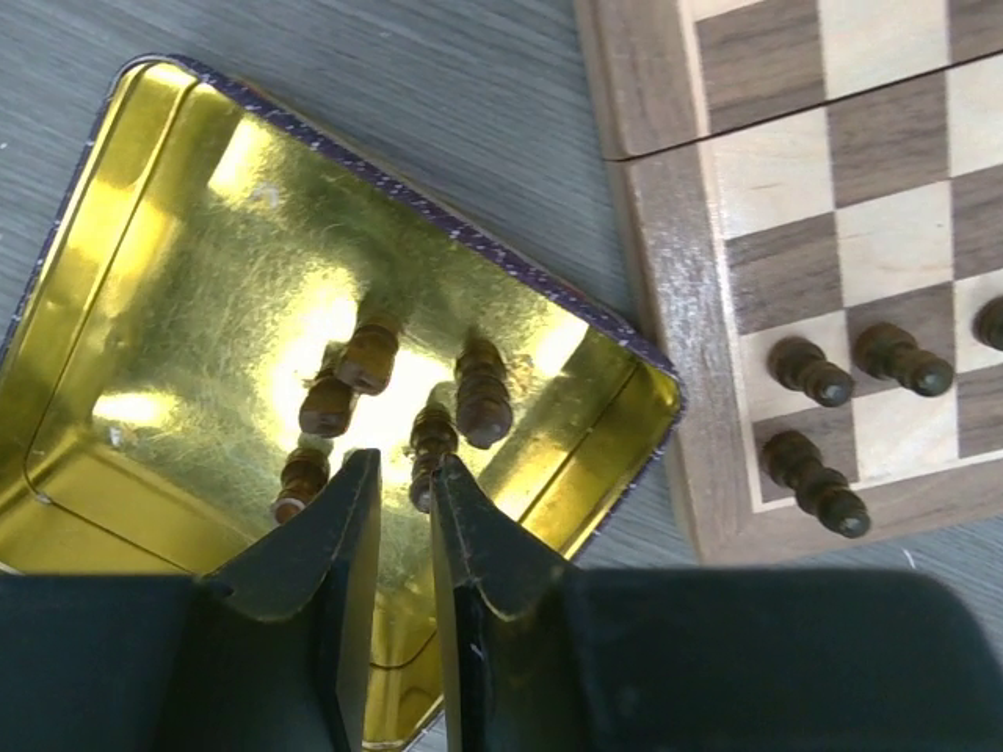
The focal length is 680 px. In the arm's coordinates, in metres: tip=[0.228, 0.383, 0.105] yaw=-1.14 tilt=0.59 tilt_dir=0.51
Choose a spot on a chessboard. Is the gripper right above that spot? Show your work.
Chessboard: at (878, 204)
Where the gripper would land: (418, 366)
Offset right in the image ≈ 0.129 m
Offset up in the image ≈ 0.055 m
Image right, in the arm's axes = (cos(yaw), sin(yaw)) = (cos(-1.14), sin(-1.14)) = (0.418, -0.909)
Image up, in the arm's axes = (-sin(yaw), cos(yaw)) = (0.909, 0.418)
Move = offset right × image right + offset up × image up = 0.129 × (0.418, -0.909) + 0.055 × (0.909, 0.418) = (0.104, -0.094) m
Target = tip + move = (0.228, 0.383) + (0.104, -0.094) = (0.332, 0.289) m
Distance to move = √(0.104² + (-0.094)²) = 0.140 m
Lined up (within 0.02 m)? 0.140 ≥ 0.02, so no
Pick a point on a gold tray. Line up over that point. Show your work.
Gold tray: at (235, 227)
Where the gripper would land: (418, 366)
Offset right in the image ≈ -0.059 m
Offset up in the image ≈ 0.046 m
Image right, in the arm's axes = (cos(yaw), sin(yaw)) = (cos(-1.14), sin(-1.14)) = (0.418, -0.909)
Image up, in the arm's axes = (-sin(yaw), cos(yaw)) = (0.909, 0.418)
Move = offset right × image right + offset up × image up = -0.059 × (0.418, -0.909) + 0.046 × (0.909, 0.418) = (0.017, 0.073) m
Target = tip + move = (0.228, 0.383) + (0.017, 0.073) = (0.245, 0.456) m
Distance to move = √(0.017² + 0.073²) = 0.075 m
Lined up before the move (within 0.02 m)? 0.075 ≥ 0.02, so no
